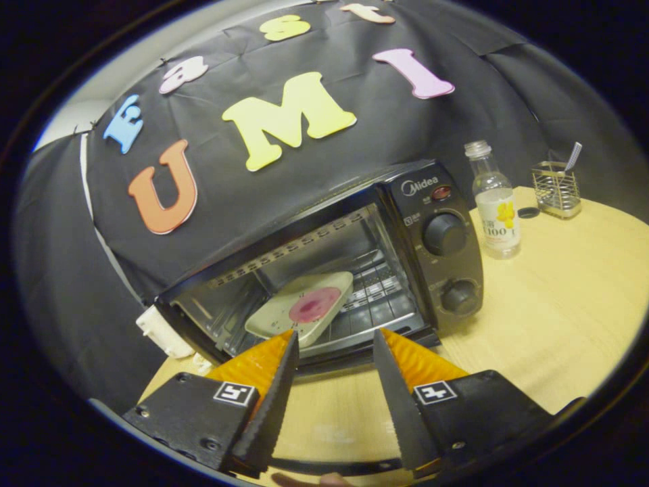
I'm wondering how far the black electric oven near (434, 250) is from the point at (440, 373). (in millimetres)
roughly 110 millimetres
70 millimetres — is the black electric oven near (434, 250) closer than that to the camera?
no
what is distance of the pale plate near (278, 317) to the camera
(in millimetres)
roughly 299 millimetres
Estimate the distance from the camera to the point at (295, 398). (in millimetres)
roughly 198 millimetres
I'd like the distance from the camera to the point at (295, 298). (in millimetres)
roughly 341 millimetres
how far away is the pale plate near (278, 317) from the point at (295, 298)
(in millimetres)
roughly 52 millimetres
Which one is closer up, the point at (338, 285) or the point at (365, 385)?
the point at (365, 385)
